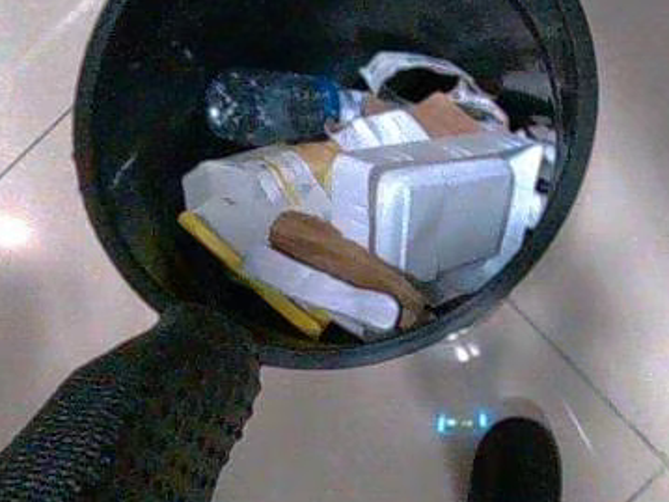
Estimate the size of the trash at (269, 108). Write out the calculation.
Actual span ≈ 10.6 cm
Endpoints: (205, 108), (362, 108)
Span in the image = 362 - 205 = 157 px
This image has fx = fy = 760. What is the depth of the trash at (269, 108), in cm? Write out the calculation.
Depth = focal length · actual span / span in the image = 760 · 10.6 / 157 = 51.3 cm
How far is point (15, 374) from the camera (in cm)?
64.4
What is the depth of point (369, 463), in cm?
59.8
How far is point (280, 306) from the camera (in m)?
0.440
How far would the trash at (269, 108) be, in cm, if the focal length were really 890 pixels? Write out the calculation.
Depth = focal length · actual span / span in the image = 890 · 10.6 / 157 = 60.1 cm
